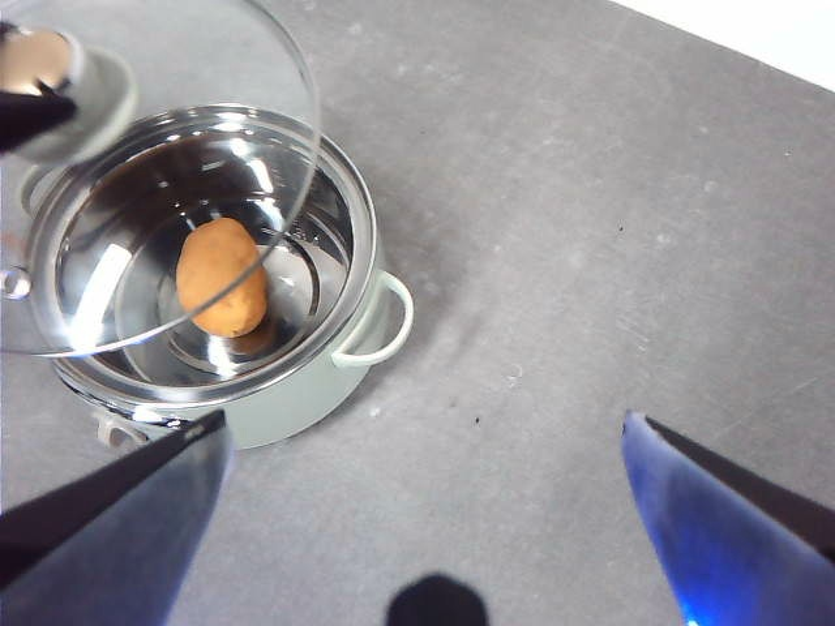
Input: Sideways move to line up with the potato @ (222, 277), please. Answer in a sentence.
Output: The lateral move that lines the hand up with the potato @ (222, 277) is 5.7 in to the left.
Input: Need depth of the potato @ (222, 277) from the camera. Answer in a sentence.
Output: The range from the camera to the potato @ (222, 277) is 16.6 in.
